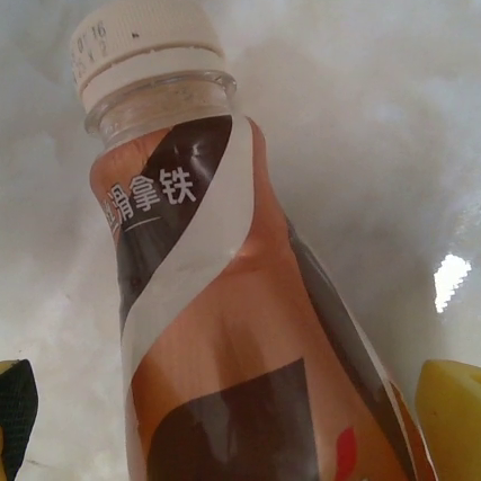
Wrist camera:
1. With the camera turned upside down around its lens axis, which side of the white cap near 147,39 would the brown bottle near 234,335 be on, right or left?
Left
2. If the image is turned a quarter turn counterclockwise, does the white cap near 147,39 end up higher or lower than the brown bottle near 234,335?
Lower
